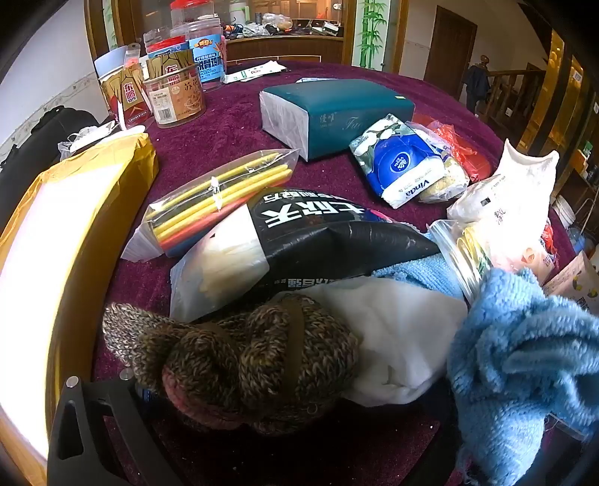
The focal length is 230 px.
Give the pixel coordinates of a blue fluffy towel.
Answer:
(524,374)

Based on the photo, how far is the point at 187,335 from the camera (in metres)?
0.059

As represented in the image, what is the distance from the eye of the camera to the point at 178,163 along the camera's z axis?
19.3 centimetres

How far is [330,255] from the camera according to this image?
0.084 meters

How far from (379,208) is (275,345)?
134 millimetres

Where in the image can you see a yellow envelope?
(75,209)

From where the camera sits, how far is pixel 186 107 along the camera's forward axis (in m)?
0.237

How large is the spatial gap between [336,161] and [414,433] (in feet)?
0.682

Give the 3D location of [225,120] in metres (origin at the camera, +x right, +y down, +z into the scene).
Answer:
(-0.089, -0.174, 0.242)

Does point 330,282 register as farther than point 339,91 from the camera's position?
No

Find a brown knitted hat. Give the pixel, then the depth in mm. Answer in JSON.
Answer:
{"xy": [243, 359], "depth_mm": 59}

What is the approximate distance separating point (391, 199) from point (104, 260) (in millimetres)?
205

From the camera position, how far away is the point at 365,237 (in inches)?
3.36

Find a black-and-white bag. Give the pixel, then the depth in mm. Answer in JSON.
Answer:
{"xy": [300, 239], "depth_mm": 81}

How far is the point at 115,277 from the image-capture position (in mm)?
125

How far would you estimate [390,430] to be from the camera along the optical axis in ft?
0.268

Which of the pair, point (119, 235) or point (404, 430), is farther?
point (119, 235)

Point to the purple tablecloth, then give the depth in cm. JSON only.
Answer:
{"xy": [225, 123], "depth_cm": 23.7}

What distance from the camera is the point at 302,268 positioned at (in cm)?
8.3

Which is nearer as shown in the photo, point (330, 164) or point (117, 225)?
point (117, 225)

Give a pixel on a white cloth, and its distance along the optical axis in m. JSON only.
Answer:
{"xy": [397, 337], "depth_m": 0.069}

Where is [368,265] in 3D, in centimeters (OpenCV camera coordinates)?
(2.9, 0.3, 8.9)

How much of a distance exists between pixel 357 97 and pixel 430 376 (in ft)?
0.706
